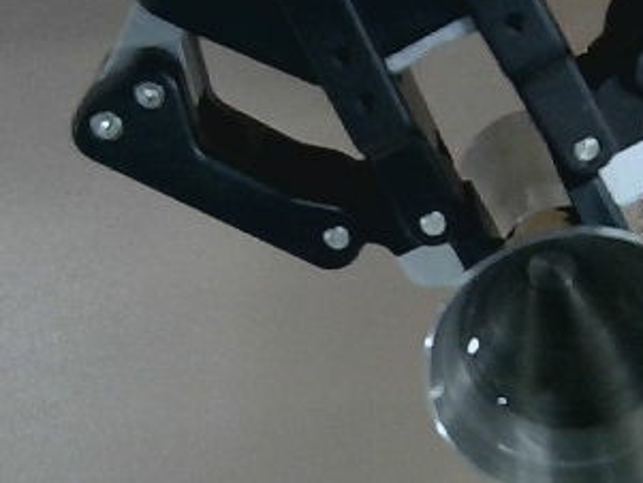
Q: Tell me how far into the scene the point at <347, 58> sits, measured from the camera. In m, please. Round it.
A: 0.16 m.
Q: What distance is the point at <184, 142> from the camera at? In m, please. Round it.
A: 0.18 m.
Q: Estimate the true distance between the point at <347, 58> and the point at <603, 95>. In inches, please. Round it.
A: 2 in.
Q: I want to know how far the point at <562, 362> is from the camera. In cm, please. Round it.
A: 17 cm.
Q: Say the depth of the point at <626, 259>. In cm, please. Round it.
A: 15 cm.
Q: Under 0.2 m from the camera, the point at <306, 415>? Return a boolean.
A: False
